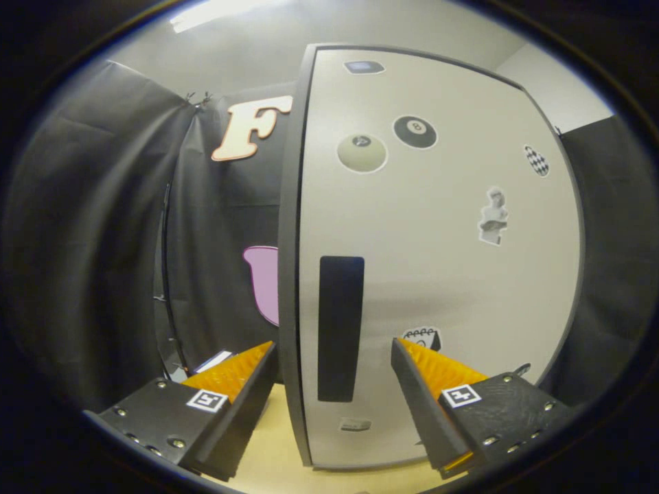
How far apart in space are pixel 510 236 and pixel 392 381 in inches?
7.71

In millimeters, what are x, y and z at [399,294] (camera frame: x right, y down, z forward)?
(56, 44, 173)

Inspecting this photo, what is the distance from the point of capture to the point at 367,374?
0.175 metres

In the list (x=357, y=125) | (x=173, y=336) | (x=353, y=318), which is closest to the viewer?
(x=353, y=318)

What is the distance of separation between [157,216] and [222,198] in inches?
10.66

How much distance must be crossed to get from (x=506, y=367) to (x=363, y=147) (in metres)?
0.316

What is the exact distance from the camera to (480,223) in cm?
16.6

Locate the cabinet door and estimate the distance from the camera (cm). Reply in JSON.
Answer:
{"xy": [441, 261], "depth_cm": 16.9}

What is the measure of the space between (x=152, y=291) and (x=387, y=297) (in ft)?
2.692

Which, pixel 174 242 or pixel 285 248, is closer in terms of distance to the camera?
pixel 285 248

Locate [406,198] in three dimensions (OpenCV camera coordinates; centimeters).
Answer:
(6.2, -4.6, 17.3)

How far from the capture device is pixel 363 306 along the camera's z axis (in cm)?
17.5

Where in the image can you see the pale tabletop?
(276, 453)

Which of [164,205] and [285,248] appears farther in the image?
[164,205]

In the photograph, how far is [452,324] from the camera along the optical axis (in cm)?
16.9

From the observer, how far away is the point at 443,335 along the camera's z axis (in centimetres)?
16.9

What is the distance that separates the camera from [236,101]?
2.173 feet

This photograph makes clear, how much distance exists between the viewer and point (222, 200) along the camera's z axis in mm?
662

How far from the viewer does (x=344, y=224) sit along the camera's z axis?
0.583 feet
